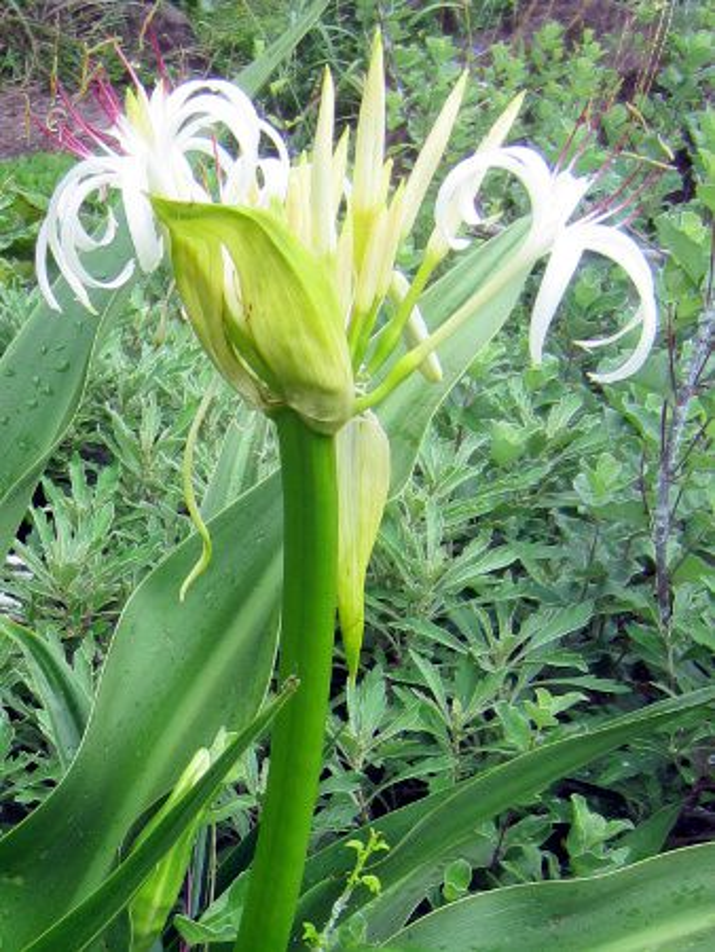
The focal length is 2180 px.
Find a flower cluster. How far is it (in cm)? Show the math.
Location: (318, 259)
Opposite edges: (70, 176), (635, 367)
Span in pixels = √((635 − 70)² + (367 − 176)²) = 596 px
Physical span ≈ 25.6 cm
Distance from the camera = focal length × physical span ÷ span in pixels = 2180 × 25.6 ÷ 596 = 93.6 cm
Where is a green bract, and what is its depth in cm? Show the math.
Location: (263, 309)
Opposite edges: (163, 199), (341, 424)
Span in pixels = √((341 − 163)² + (424 − 199)²) = 287 px
Physical span ≈ 11.7 cm
Distance from the camera = focal length × physical span ÷ span in pixels = 2180 × 11.7 ÷ 287 = 88.9 cm
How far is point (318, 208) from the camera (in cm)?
92.7
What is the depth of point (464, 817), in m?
1.13
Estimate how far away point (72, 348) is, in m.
1.32
